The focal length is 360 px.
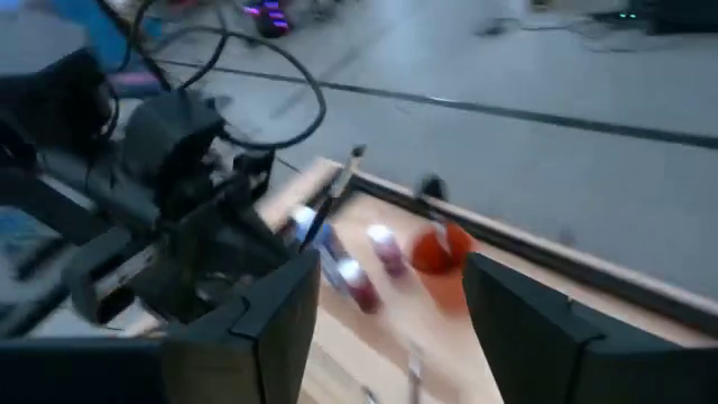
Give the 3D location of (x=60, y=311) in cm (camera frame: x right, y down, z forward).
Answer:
(-64.8, 23.2, 78.4)

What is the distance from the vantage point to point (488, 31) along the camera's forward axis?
2.957m

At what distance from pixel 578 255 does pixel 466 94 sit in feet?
7.025

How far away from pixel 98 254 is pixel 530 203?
1.707 metres

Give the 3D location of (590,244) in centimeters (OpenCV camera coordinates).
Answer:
(89.9, 15.5, 141.4)

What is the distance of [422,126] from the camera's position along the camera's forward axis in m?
2.340

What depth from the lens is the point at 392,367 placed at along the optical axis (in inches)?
18.70

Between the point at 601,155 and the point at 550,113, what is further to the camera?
the point at 550,113

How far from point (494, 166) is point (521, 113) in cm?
46.1

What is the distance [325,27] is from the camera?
4431 millimetres

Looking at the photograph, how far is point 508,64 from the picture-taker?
250.0 centimetres

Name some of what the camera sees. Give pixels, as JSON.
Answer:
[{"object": "brush", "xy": [334, 196]}]

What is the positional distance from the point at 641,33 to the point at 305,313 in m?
2.982

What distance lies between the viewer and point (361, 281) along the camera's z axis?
48.7cm

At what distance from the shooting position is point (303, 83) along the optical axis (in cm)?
345.0

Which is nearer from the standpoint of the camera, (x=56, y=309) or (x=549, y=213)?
(x=56, y=309)

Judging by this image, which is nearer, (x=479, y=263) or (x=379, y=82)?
(x=479, y=263)

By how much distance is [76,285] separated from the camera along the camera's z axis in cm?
19.6
